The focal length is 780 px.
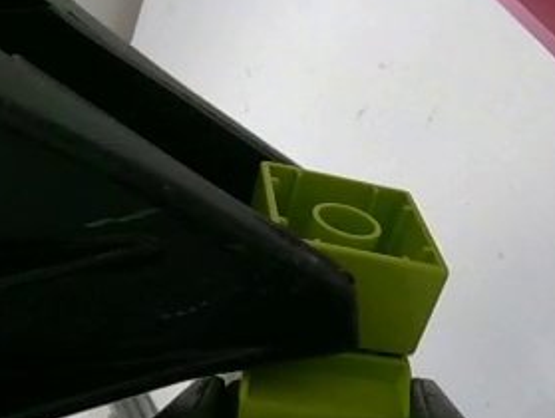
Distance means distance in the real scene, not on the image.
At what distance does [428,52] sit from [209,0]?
222 mm

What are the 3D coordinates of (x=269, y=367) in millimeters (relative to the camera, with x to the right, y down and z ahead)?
(-1, 28, 135)

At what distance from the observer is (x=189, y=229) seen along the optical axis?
118 mm

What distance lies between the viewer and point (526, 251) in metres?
0.310

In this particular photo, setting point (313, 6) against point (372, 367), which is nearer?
point (372, 367)

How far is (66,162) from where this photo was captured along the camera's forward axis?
11.1 cm

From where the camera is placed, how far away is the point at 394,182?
1.243 feet

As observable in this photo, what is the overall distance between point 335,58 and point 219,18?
134 millimetres

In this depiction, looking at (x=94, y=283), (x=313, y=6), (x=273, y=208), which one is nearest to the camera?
(x=94, y=283)

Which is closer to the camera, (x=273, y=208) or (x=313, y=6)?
(x=273, y=208)

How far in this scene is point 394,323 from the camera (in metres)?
0.137

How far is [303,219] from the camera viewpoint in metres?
0.153

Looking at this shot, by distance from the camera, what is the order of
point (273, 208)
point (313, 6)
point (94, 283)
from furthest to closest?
point (313, 6), point (273, 208), point (94, 283)

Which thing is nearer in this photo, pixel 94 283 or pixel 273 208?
pixel 94 283

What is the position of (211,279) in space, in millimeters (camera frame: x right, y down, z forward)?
(-10, 11, 121)

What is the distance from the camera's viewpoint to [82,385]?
12.1 centimetres

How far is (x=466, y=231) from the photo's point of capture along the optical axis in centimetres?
33.7

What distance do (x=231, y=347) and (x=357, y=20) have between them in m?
0.317

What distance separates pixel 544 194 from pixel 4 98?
245 millimetres

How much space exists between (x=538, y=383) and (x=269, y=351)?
205 mm

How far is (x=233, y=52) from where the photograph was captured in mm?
515

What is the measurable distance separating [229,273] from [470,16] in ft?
0.863

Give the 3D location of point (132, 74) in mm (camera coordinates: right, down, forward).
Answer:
(-26, -24, 150)
